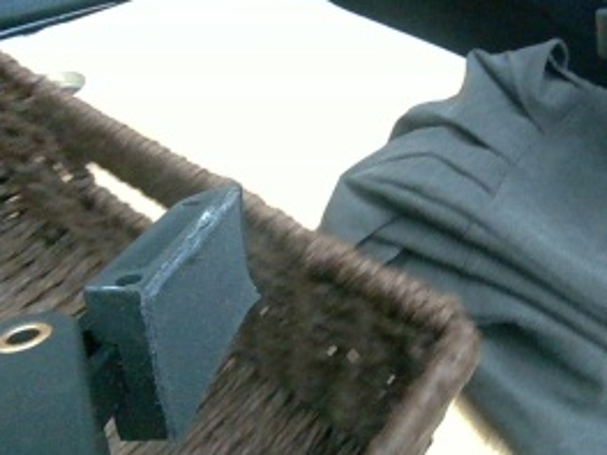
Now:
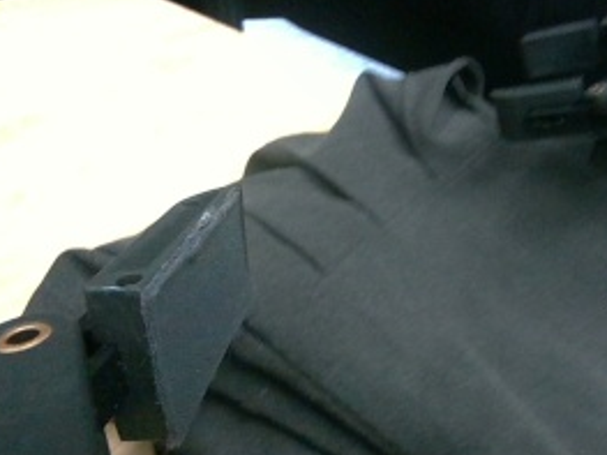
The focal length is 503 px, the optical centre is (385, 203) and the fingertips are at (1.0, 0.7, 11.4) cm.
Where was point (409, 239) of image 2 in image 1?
[533, 175]
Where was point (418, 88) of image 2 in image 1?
[523, 63]
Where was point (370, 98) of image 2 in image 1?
[482, 71]
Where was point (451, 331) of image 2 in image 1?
[574, 233]
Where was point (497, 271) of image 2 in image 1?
[598, 195]
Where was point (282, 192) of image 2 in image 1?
[443, 142]
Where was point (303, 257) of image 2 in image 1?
[478, 184]
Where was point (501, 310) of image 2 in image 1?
[605, 221]
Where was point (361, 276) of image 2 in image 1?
[513, 197]
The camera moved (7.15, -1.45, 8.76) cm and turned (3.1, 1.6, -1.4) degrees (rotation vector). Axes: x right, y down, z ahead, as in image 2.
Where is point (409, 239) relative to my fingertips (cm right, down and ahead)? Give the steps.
Match in image 1: (533, 175)
Lens distortion: small
With the camera's turn undone = (533, 175) rotated by (-3.1, -1.6, 1.4) degrees = (518, 206)
Shift in x = 518 - 409 = 109 px
Pixels from centre = 518 - 385 = 133 px
Depth = (focal length * move right - pixels from centre * move ahead) / shift = (503 * 7.15 - 133 * 8.76) / 109 = (3596.45 - 1165.08) / 109 = 2431.37 / 109 = 22.3 cm
Right of the camera = (x - centre x) * depth / focal length = (409 - 385) * 22.3 / 503 = 1.1 cm
Down from the camera = (y - centre y) * depth / focal length = (239 - 203) * 22.3 / 503 = 1.6 cm
From the fingertips = (right, down, depth) - fingertips = (1.1, 1.6, 22.3) - (1.0, 0.7, 11.4) = (0.1, 0.9, 10.9) cm
Between the fingers? no
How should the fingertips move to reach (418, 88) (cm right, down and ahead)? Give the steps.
Match in image 1: (523, 63)
Lens distortion: small
With the camera's turn undone = (523, 63) rotated by (-3.1, -1.6, 1.4) degrees = (509, 96)
Shift in x = 509 - 418 = 91 px
Pixels from centre = 509 - 385 = 124 px
Depth = (focal length * move right - pixels from centre * move ahead) / shift = (503 * 7.15 - 124 * 8.76) / 91 = (3596.45 - 1086.24) / 91 = 2510.21 / 91 = 27.6 cm
Right of the camera = (x - centre x) * depth / focal length = (418 - 385) * 27.6 / 503 = 1.8 cm
Down from the camera = (y - centre y) * depth / focal length = (88 - 203) * 27.6 / 503 = -6.3 cm
From the fingertips = (right, down, depth) - fingertips = (1.8, -6.3, 27.6) - (1.0, 0.7, 11.4) = (0.8, -7.0, 16.2) cm
Between the fingers? no
